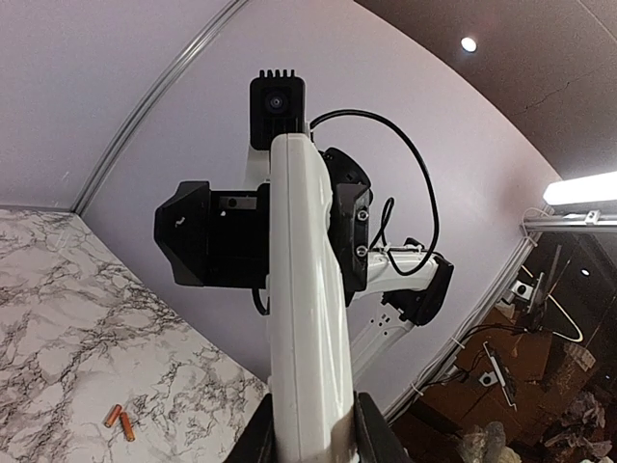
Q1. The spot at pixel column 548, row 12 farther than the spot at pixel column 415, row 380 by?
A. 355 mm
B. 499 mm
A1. B. 499 mm

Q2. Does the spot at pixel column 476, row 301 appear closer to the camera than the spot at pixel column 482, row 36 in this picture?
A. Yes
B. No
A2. A. Yes

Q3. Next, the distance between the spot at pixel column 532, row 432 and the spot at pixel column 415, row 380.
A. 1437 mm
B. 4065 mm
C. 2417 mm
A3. C. 2417 mm

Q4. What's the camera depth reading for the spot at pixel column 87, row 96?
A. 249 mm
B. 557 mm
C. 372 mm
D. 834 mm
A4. B. 557 mm

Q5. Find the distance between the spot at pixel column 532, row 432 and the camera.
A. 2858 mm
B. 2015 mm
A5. B. 2015 mm

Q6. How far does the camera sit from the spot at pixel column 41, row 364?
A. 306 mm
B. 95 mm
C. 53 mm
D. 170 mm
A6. A. 306 mm

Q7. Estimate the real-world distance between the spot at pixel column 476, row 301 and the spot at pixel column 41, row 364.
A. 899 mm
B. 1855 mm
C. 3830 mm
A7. A. 899 mm

